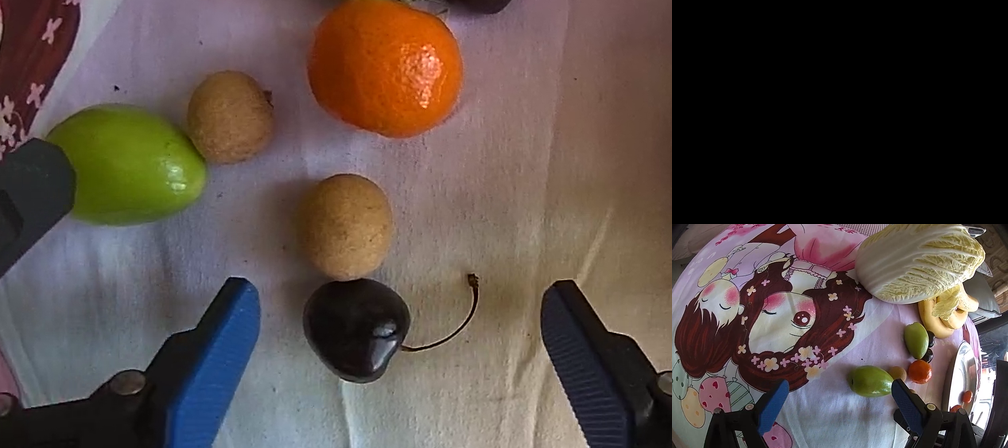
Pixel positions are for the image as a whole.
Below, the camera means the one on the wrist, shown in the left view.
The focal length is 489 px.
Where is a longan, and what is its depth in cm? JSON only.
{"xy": [348, 226], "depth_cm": 11.7}
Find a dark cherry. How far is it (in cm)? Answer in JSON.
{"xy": [355, 329], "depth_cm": 11.6}
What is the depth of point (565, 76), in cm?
13.0
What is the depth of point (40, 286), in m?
0.143
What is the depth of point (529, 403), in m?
0.126
